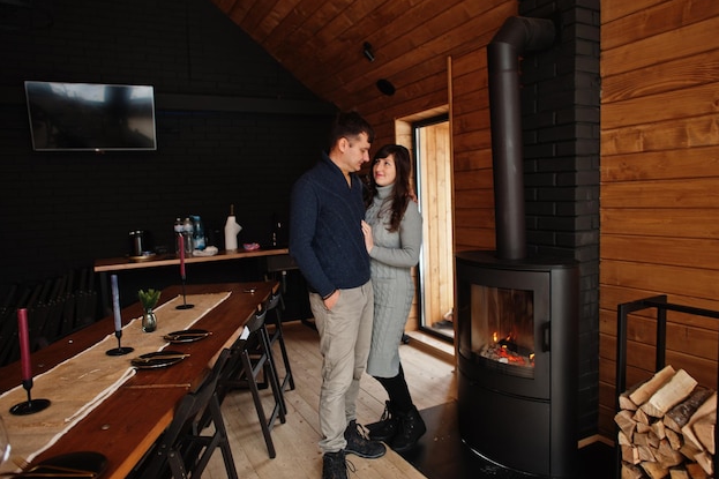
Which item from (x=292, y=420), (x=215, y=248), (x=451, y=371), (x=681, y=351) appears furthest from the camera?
(x=215, y=248)

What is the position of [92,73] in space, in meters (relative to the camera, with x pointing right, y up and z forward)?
(-2.47, 1.54, 4.61)

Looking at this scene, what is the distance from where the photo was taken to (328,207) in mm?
2281

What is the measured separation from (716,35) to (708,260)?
93cm

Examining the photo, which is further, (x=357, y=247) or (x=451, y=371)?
(x=451, y=371)

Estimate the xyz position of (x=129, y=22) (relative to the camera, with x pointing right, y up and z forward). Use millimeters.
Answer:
(-2180, 2060, 4722)

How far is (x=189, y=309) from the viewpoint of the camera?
9.14 ft

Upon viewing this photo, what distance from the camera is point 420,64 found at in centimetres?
380

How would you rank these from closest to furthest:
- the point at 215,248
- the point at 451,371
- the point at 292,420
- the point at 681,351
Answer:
the point at 681,351
the point at 292,420
the point at 451,371
the point at 215,248

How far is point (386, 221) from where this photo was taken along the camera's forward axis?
8.78ft

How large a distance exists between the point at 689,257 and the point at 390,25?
2507mm

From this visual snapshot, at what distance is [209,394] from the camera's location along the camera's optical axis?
1588 millimetres

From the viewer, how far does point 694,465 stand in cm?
182

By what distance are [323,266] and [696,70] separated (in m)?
1.81

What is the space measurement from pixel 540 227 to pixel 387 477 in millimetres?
1494

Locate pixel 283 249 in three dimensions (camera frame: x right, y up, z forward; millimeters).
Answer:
(-742, -101, 4849)

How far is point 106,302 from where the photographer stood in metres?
4.11

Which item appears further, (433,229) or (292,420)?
(433,229)

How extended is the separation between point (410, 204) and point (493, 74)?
0.76 metres

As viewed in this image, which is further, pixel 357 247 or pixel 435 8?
pixel 435 8

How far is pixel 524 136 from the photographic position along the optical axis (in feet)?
8.91

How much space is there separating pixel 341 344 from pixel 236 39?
3.96 metres

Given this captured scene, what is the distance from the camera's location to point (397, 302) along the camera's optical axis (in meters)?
2.61
